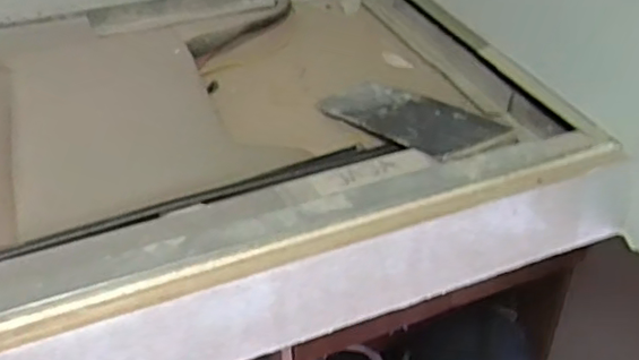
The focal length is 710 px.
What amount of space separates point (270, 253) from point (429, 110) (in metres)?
0.234

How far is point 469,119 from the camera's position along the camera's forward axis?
1.964 feet

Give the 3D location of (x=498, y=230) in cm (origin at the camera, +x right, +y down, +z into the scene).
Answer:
(12.9, 3.6, 50.8)

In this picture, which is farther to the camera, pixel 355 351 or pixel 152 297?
pixel 355 351

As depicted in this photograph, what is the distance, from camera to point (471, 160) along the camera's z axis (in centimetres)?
52.1

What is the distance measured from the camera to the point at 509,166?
0.516 metres

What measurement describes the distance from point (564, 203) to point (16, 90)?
48.6 centimetres

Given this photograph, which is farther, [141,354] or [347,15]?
[347,15]

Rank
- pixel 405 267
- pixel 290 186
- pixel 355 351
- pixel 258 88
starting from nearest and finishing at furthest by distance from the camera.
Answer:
pixel 405 267 → pixel 290 186 → pixel 258 88 → pixel 355 351

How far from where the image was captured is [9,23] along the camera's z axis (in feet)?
2.528

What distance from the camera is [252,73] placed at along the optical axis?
0.733 metres

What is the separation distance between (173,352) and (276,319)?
69mm

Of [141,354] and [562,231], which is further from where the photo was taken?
[562,231]

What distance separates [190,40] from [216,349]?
36.2 cm

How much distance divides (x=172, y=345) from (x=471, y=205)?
0.218 metres

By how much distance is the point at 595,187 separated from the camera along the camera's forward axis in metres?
0.515

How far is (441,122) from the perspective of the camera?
0.600 meters

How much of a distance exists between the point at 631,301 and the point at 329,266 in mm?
1080

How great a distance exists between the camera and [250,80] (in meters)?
0.724

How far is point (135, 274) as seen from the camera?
449 mm

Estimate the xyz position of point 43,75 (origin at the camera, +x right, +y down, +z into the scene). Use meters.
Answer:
(-0.258, -0.098, 0.672)

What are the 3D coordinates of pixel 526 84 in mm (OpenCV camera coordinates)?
(177, -82, 603)

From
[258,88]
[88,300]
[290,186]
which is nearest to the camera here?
[88,300]
